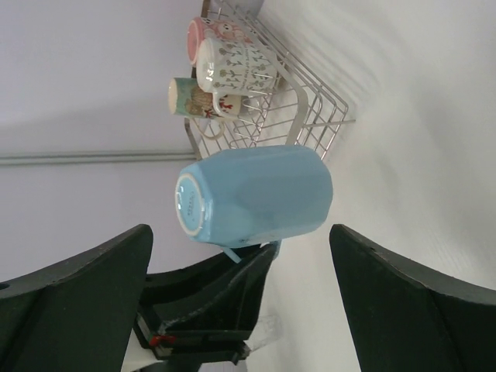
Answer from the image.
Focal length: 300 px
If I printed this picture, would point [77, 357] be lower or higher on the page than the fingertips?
lower
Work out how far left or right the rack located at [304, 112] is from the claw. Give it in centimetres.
right: 6.7 cm
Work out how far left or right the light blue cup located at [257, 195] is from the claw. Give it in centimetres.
right: 1.1 cm
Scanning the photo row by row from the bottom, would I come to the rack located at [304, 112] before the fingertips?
no
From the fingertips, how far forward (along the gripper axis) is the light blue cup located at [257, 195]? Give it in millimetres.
55 mm
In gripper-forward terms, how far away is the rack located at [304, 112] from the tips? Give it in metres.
0.203 m
